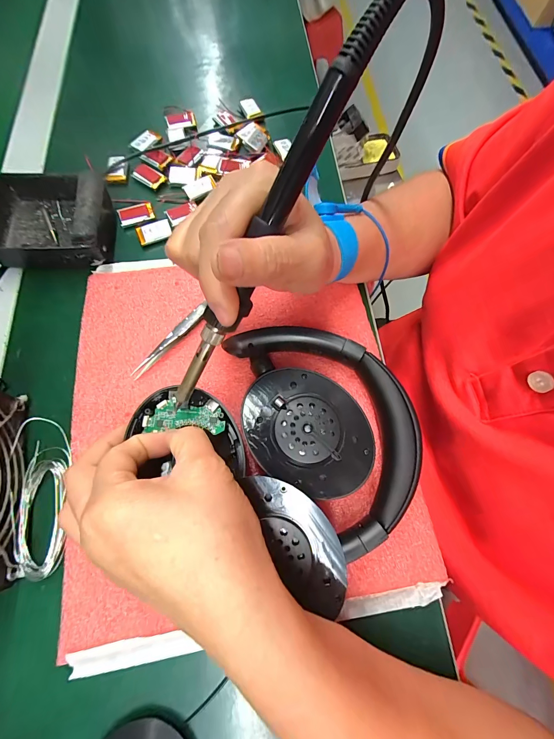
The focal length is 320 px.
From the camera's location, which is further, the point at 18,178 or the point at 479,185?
the point at 18,178

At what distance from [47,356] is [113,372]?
0.063 m

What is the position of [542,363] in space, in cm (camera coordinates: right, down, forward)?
(13.4, -0.3, 16.1)

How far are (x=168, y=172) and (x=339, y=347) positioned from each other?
253 millimetres

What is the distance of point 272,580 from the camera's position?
0.446 ft

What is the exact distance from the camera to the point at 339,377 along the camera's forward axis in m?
0.245

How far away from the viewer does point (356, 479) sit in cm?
19.3

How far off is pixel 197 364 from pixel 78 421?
0.373 feet

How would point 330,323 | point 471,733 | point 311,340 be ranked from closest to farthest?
point 471,733 < point 311,340 < point 330,323

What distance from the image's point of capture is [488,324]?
0.204 m

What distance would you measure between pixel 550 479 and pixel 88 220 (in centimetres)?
35.2

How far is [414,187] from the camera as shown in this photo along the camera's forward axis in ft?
0.903

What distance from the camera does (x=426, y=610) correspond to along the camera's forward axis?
0.650 ft

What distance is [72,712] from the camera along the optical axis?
17.7 centimetres

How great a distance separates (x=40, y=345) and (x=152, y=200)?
0.169 m

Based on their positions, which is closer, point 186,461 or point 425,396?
point 186,461

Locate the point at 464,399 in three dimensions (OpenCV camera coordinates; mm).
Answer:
(127, 21, 216)

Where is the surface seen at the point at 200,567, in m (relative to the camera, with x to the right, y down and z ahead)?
(-0.030, 0.079, 0.127)

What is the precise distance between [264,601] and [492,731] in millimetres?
128

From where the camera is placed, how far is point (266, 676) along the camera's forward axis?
0.388 ft

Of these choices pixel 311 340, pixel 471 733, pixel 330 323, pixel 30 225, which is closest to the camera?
pixel 471 733

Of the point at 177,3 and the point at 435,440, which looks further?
the point at 177,3

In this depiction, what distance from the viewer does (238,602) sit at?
124 millimetres
